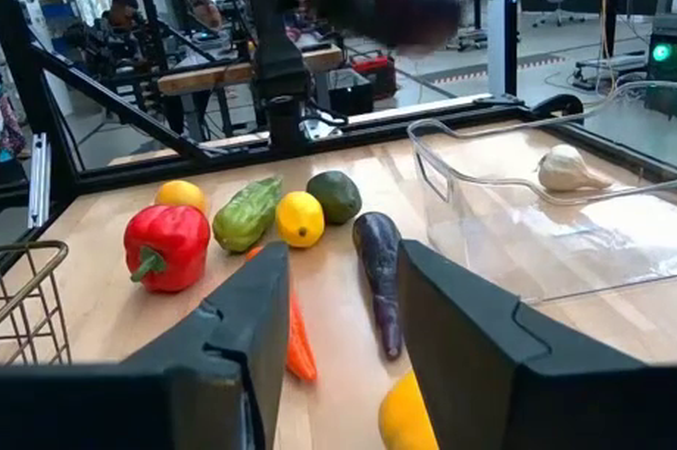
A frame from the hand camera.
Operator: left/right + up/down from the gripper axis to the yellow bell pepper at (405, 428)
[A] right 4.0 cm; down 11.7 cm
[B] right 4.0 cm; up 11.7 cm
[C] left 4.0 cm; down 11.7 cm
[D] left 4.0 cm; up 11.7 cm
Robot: [A] right 4.0 cm; down 11.7 cm
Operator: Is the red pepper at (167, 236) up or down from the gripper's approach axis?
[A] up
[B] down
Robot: [B] down
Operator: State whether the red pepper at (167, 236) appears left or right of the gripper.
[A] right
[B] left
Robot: [B] left
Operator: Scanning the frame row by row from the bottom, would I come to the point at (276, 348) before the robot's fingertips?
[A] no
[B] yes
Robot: [B] yes
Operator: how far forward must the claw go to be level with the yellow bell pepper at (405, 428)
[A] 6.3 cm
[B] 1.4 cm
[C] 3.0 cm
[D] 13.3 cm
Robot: [A] 6.3 cm
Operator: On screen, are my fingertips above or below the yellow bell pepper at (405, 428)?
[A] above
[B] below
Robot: [A] above
